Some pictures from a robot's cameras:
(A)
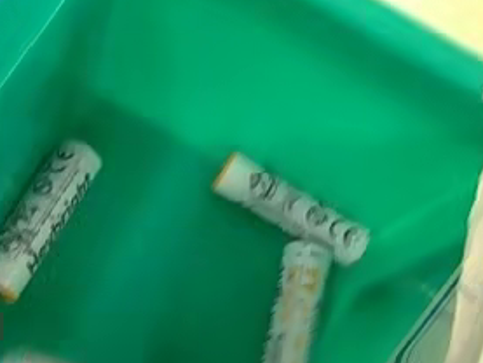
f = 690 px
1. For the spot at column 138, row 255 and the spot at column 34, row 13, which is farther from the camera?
the spot at column 138, row 255
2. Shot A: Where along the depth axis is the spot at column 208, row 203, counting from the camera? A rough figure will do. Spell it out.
twenty-two centimetres
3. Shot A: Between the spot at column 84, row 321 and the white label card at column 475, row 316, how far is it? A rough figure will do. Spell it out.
eleven centimetres
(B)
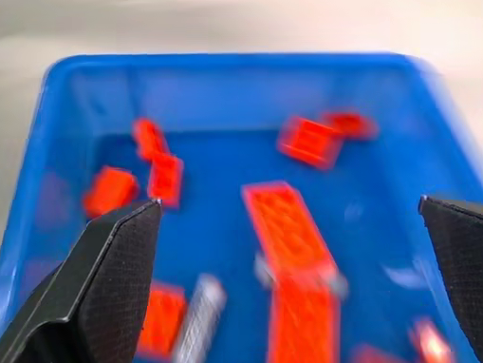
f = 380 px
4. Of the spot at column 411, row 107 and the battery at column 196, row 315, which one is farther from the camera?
the spot at column 411, row 107
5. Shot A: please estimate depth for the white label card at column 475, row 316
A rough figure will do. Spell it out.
thirteen centimetres
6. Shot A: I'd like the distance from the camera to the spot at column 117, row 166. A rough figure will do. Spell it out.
twenty-one centimetres
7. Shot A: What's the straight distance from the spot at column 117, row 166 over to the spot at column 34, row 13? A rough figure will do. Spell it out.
eight centimetres
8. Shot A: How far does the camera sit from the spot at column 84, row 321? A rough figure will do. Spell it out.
nineteen centimetres
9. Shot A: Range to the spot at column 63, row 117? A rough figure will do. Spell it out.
nineteen centimetres
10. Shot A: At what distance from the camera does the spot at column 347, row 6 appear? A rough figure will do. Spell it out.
sixteen centimetres
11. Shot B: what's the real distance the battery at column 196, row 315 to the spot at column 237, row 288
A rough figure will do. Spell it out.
three centimetres
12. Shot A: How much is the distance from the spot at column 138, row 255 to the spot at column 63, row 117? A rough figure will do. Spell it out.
five centimetres
